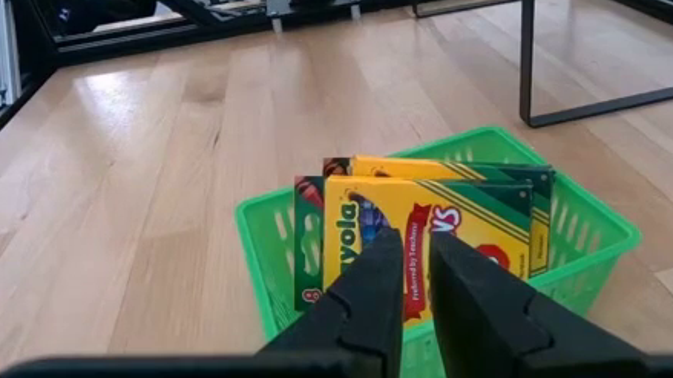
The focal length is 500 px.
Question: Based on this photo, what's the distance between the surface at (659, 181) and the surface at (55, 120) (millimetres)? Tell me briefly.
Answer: approx 549 mm

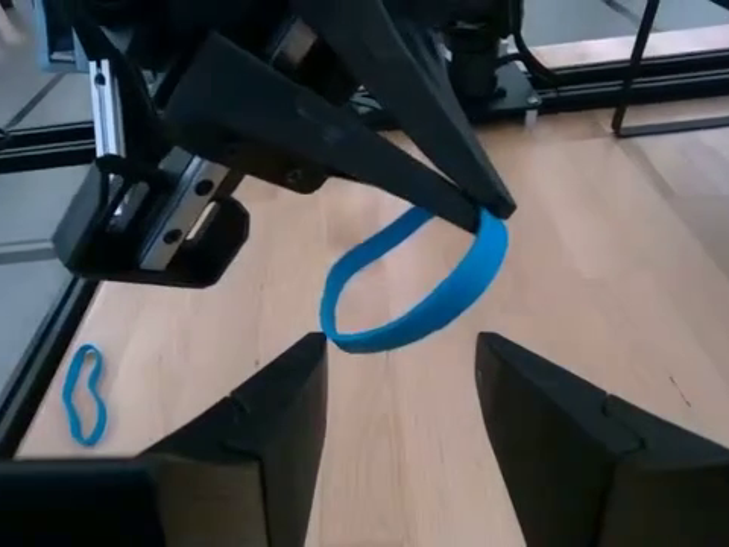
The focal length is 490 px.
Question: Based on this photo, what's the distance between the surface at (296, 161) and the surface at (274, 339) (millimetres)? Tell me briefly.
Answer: approx 215 mm

